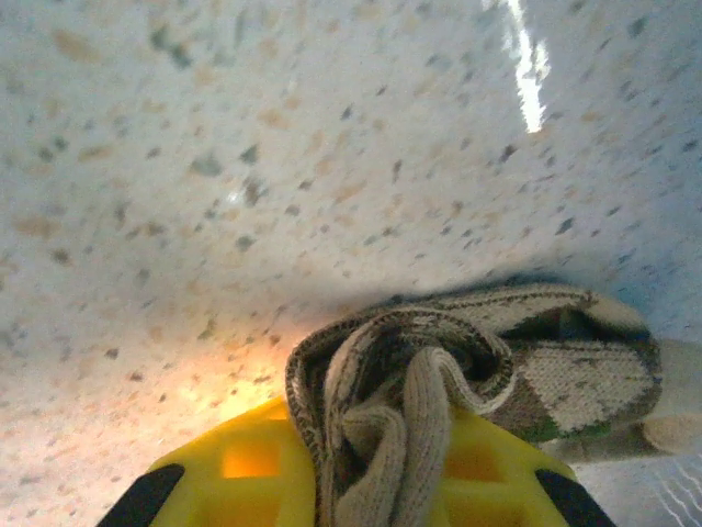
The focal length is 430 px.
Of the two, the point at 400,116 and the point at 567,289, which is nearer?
the point at 400,116

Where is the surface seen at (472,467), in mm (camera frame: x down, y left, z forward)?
(31, -18, 63)

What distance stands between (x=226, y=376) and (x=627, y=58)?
0.313 ft

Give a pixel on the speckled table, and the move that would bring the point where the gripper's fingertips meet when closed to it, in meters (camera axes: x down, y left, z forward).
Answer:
[219,165], offset (-0.048, 0.020, -0.032)

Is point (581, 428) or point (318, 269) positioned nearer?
point (318, 269)

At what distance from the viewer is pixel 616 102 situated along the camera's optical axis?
0.246ft

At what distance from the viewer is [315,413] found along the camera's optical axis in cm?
7.6

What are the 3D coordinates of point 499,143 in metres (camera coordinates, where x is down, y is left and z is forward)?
(-0.021, -0.026, 0.073)

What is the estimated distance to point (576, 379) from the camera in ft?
0.324

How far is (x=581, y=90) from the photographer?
0.071 metres

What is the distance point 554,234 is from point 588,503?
0.179 ft

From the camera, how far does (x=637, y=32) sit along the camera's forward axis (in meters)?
0.067

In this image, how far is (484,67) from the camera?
2.51 inches

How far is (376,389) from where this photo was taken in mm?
83

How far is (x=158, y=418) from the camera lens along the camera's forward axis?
0.094 metres

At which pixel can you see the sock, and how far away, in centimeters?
(548, 373), 9.7 centimeters

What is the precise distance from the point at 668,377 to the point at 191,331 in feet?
0.365

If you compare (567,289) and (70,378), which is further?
(567,289)

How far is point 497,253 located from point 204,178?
6.1 cm
